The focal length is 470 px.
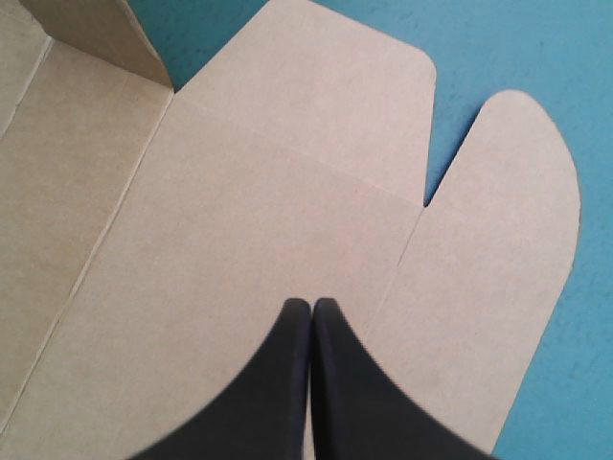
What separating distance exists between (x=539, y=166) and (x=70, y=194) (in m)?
0.31

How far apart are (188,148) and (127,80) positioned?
62mm

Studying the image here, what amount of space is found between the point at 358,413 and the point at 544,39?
1.060ft

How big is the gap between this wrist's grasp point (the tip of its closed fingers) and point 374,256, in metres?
0.19

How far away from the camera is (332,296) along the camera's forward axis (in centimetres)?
30.9

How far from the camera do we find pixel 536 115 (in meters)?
0.32

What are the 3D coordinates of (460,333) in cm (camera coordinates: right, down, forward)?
(9.9, 8.0, 30.5)

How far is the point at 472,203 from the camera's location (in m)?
0.31

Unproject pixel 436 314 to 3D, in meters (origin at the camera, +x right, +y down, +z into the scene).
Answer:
(0.085, 0.069, 0.307)

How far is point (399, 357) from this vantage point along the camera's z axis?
30.5 cm

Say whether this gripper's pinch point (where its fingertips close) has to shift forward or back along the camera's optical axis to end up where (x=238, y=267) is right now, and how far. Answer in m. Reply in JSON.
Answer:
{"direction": "forward", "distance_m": 0.189}

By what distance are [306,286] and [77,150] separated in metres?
0.18

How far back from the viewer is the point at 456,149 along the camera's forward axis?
31.5cm

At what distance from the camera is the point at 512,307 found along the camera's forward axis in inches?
12.03

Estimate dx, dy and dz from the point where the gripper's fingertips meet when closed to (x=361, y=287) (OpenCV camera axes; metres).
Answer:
(0.036, 0.020, 0.187)

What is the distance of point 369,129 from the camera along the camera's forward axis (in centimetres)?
31.7

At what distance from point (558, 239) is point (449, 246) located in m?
0.07

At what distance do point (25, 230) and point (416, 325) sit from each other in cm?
26.3

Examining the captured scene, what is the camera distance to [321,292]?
30.9cm

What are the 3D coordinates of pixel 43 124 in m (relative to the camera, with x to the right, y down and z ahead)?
(-0.175, -0.056, 0.319)

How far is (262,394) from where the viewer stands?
0.08 meters

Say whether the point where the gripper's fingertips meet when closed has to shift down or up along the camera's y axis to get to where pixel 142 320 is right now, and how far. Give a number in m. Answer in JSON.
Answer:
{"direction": "down", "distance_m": 0.041}
